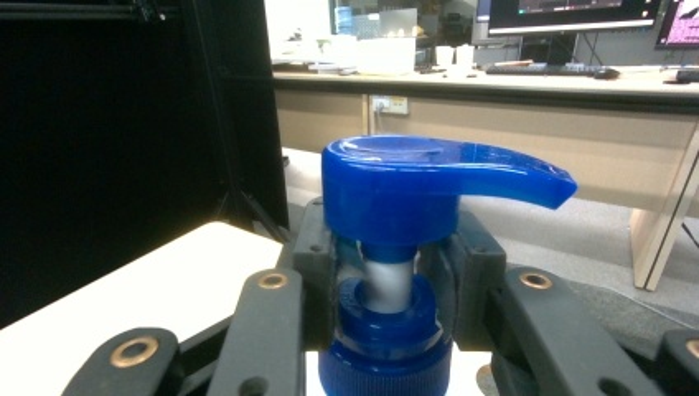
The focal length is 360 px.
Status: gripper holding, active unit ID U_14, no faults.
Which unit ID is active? U_14
Tell me: point x=58, y=136 or point x=157, y=147, which is nearer the camera? point x=58, y=136
Find the distance between the pump bottle at pixel x=388, y=329 and the camera. approximately 2.9 in
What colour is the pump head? Bright blue
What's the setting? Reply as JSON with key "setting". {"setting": "office or lab with desks and monitors"}
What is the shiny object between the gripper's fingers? It is the pump top of a dispenser bottle.
